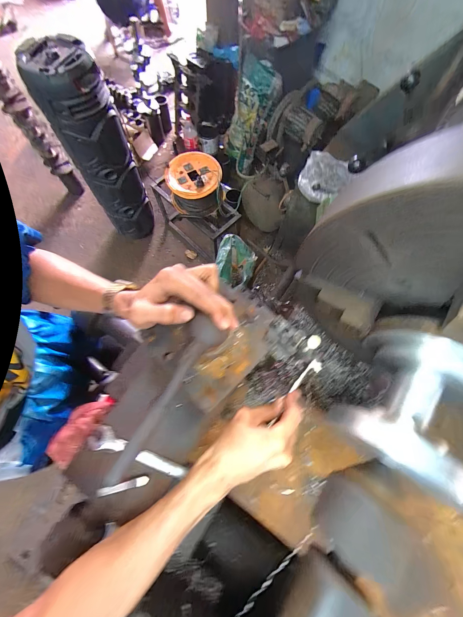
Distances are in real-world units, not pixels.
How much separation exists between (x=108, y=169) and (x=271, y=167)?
0.802 metres

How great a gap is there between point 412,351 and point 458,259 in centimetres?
12.7

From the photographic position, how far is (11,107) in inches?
46.10

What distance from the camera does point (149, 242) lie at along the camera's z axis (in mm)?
1596

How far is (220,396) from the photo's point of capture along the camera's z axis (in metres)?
0.298

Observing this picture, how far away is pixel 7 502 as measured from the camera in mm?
1074

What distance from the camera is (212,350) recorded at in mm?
283

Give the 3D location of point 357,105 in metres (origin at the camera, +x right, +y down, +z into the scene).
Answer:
(0.571, -0.924, 1.081)

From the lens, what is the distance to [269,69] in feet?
4.258

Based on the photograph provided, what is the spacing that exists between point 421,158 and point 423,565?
591mm

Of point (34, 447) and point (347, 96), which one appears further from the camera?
point (347, 96)

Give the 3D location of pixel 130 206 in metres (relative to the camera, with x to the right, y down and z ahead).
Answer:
(-0.563, -0.566, 1.323)

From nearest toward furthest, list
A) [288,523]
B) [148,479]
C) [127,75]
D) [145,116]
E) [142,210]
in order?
[148,479]
[288,523]
[142,210]
[145,116]
[127,75]

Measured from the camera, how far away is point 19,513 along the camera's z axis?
1.066 meters

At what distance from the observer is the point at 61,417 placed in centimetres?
48.2

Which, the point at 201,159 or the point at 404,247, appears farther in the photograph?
the point at 201,159

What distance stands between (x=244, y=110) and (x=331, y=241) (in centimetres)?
147.6

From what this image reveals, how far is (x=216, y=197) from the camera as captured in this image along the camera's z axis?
1150mm

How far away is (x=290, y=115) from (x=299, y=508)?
4.433 feet

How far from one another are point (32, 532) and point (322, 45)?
284.7 centimetres

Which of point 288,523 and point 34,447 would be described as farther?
point 34,447

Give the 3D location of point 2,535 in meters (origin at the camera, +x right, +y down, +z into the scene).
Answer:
(-0.973, 0.963, 1.009)

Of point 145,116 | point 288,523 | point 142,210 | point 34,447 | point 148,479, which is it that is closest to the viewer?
point 148,479
